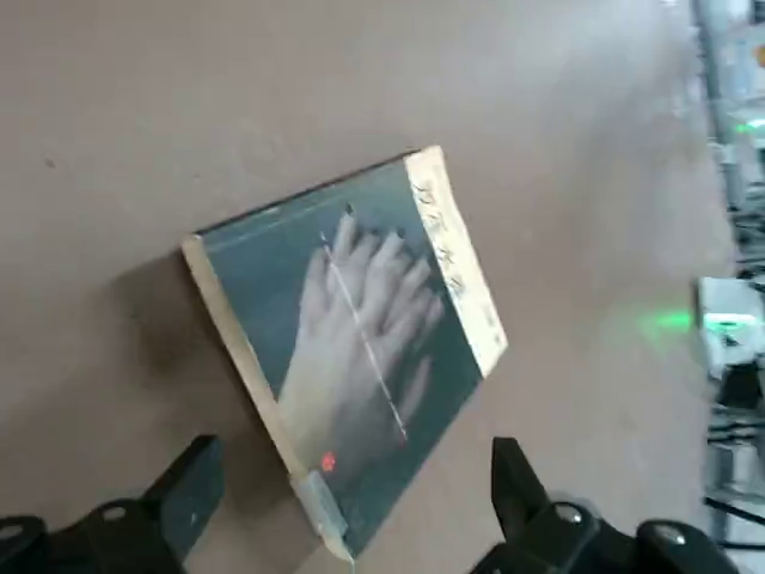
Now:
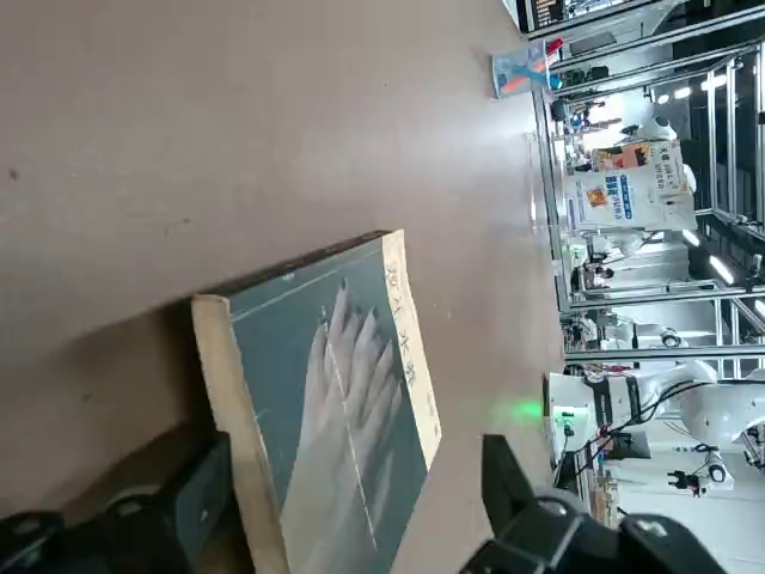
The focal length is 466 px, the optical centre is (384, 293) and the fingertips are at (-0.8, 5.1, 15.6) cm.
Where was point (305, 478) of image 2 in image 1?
[306, 376]
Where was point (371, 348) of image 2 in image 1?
[393, 265]
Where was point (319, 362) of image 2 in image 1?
[319, 280]
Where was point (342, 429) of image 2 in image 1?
[354, 337]
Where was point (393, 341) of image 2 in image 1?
[428, 256]
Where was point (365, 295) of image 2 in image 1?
[384, 217]
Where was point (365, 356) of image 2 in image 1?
[384, 273]
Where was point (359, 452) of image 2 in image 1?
[380, 356]
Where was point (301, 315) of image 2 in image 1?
[292, 241]
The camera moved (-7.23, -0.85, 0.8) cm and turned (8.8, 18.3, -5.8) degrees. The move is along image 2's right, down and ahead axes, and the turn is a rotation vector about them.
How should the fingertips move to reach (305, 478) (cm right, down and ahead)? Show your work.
Match in image 1: (306, 376)
Lens distortion: small
With the camera's turn undone = (306, 376) rotated by (-8.8, -18.3, 5.8) degrees = (117, 450)
Shift in x = 117 - 305 = -188 px
Pixels from centre = 117 - 384 = -267 px
Depth = (focal length * move right - pixels from centre * move ahead) / shift = (466 * (-7.23) - (-267) * 0.8) / (-188) = (-3369.18 - (-213.6)) / (-188) = -3155.58 / (-188) = 16.8 cm
Right of the camera = (x - centre x) * depth / focal length = (305 - 384) * 16.8 / 466 = -2.8 cm
Down from the camera = (y - centre y) * depth / focal length = (478 - 293) * 16.8 / 466 = 6.7 cm
From the fingertips = (right, down, depth) - fingertips = (-2.8, 6.7, 16.8) - (-0.8, 5.1, 15.6) = (-2.0, 1.6, 1.2) cm
Would closing now pinch that exact spot? maybe
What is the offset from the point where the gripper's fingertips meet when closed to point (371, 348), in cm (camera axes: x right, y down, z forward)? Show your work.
Match in image 1: (393, 265)
Lens distortion: small
With the camera's turn undone = (393, 265) rotated by (-8.8, -18.3, 5.8) degrees = (239, 331)
Shift in x = 239 - 371 = -132 px
Pixels from centre = 239 - 384 = -145 px
Depth = (focal length * move right - pixels from centre * move ahead) / shift = (466 * (-7.23) - (-145) * 0.8) / (-132) = (-3369.18 - (-116)) / (-132) = -3253.18 / (-132) = 24.6 cm
Right of the camera = (x - centre x) * depth / focal length = (371 - 384) * 24.6 / 466 = -0.7 cm
Down from the camera = (y - centre y) * depth / focal length = (348 - 293) * 24.6 / 466 = 2.9 cm
From the fingertips = (right, down, depth) - fingertips = (-0.7, 2.9, 24.6) - (-0.8, 5.1, 15.6) = (0.1, -2.2, 9.0) cm
Would closing now pinch that exact spot? no
